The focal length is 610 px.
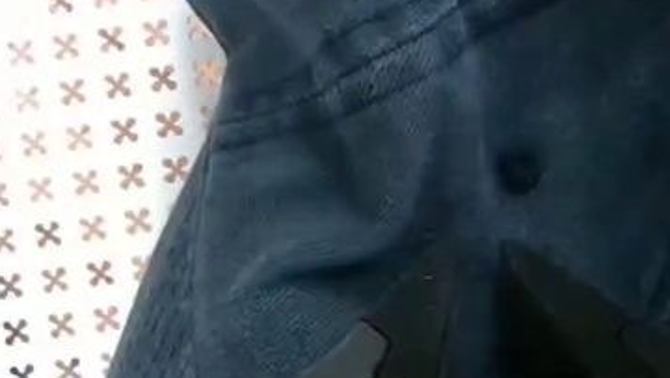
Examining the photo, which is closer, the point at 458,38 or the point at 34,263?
the point at 458,38

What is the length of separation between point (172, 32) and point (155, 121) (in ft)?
0.07

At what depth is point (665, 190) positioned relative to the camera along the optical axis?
100 millimetres

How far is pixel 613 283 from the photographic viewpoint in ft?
0.34

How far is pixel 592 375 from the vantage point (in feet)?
0.20

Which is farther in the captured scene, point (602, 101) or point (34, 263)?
point (34, 263)

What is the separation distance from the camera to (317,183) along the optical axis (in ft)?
0.37

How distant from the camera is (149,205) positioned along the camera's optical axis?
0.16 m

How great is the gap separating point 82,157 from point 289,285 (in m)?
0.08

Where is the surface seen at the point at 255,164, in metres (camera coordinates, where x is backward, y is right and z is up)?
(-0.115, -0.014, 0.005)

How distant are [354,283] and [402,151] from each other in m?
0.03

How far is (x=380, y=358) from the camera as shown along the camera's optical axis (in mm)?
66

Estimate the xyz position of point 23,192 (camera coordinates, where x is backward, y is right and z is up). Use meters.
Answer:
(-0.163, -0.076, -0.001)

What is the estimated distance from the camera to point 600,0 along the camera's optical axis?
0.338ft

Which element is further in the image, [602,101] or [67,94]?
[67,94]

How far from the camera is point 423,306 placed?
0.08 m

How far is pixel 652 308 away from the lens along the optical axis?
101 millimetres

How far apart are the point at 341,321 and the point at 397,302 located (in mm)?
29

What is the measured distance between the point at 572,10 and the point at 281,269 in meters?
0.07

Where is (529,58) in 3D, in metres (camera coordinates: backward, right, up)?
(-0.108, 0.036, 0.024)
